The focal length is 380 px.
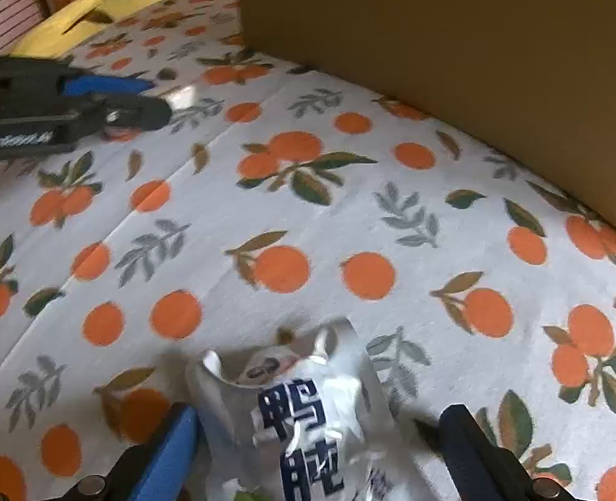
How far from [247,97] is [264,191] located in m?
0.082

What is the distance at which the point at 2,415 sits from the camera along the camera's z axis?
109 millimetres

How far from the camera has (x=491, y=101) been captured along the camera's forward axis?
0.168 meters

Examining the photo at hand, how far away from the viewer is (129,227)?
16.0 centimetres

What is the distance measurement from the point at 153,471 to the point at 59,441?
0.212 feet

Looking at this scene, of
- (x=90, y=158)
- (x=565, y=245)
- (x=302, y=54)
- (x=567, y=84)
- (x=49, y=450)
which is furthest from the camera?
(x=302, y=54)

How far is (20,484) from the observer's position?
0.093 meters

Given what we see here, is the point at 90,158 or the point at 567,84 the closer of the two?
the point at 567,84

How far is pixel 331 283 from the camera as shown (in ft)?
0.462

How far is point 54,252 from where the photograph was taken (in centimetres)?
15.4

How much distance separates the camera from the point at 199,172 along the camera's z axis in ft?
0.583

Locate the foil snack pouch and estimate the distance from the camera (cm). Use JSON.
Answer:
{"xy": [323, 456], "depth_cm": 9.0}

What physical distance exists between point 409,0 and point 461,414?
181 millimetres

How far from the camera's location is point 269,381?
0.334 feet

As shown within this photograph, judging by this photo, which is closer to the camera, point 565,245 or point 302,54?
point 565,245

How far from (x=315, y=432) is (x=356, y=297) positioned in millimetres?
56

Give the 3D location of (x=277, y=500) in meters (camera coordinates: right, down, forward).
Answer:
(-0.008, 0.064, 0.084)

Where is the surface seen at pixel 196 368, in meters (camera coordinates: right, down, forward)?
(-0.035, 0.036, 0.112)

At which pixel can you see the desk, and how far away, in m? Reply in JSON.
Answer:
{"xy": [267, 195], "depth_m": 0.167}
